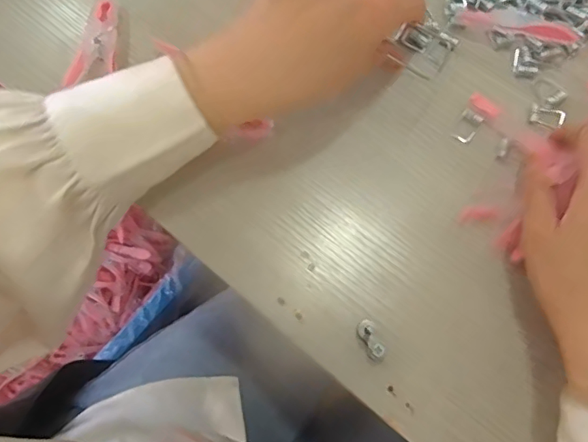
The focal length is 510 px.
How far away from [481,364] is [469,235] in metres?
0.079

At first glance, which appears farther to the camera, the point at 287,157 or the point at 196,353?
the point at 196,353

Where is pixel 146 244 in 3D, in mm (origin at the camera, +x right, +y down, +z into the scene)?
(-211, 34, 740)

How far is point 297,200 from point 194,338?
24.0 centimetres

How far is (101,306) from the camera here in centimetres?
70.1

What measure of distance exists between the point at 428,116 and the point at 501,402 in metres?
0.189

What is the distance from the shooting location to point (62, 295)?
0.300 metres

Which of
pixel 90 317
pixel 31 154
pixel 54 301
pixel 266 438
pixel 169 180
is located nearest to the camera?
pixel 31 154

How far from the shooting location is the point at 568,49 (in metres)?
0.357

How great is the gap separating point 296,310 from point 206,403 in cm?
20.0

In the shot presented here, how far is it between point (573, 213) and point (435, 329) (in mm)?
103

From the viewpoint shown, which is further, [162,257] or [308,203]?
[162,257]

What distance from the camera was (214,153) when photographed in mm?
342

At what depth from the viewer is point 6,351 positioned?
332 millimetres

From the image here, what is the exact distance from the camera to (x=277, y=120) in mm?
346

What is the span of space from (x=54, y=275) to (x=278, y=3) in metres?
0.196

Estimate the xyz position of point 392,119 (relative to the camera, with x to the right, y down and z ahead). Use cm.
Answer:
(6.8, -7.0, 35.3)

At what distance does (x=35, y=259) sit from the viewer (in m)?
0.277

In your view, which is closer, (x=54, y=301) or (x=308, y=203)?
(x=54, y=301)

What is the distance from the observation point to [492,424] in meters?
0.304

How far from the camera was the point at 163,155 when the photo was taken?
0.284 meters

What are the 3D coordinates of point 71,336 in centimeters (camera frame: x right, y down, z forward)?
(-29.4, 15.3, 68.2)

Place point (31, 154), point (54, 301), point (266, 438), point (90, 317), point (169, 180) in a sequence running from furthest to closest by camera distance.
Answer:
1. point (90, 317)
2. point (266, 438)
3. point (169, 180)
4. point (54, 301)
5. point (31, 154)
